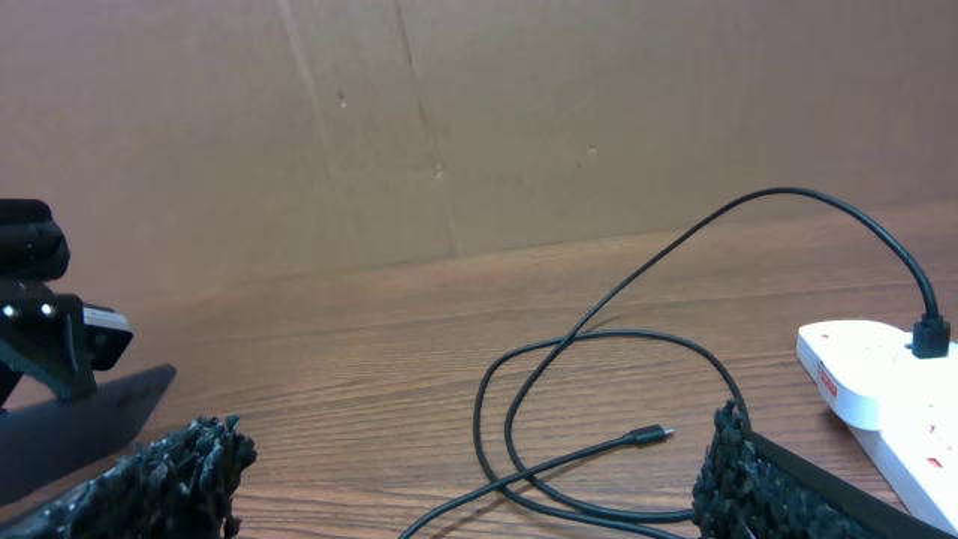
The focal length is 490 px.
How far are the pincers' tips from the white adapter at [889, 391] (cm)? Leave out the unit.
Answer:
27
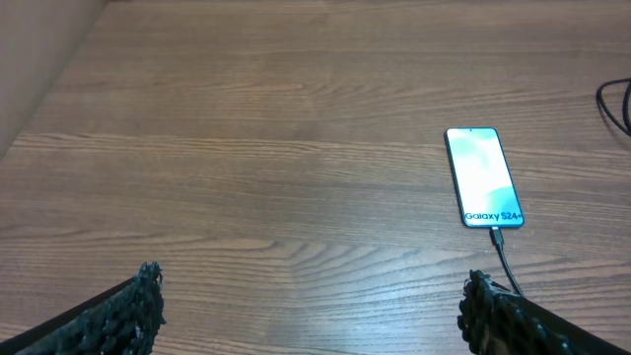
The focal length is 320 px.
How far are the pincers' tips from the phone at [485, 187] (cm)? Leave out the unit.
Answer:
41
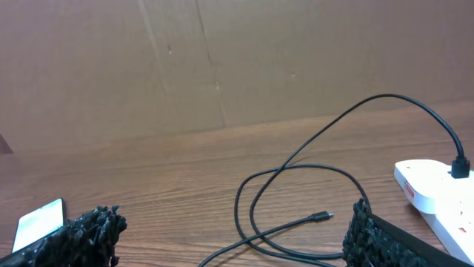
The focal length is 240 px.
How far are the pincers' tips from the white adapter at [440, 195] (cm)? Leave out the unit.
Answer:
27
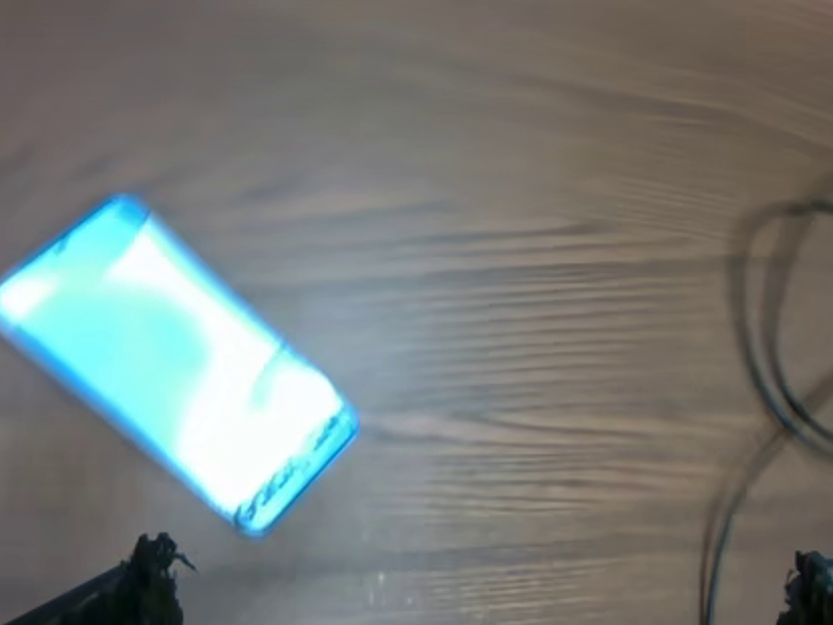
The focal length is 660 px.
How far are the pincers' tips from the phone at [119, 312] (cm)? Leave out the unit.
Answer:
27
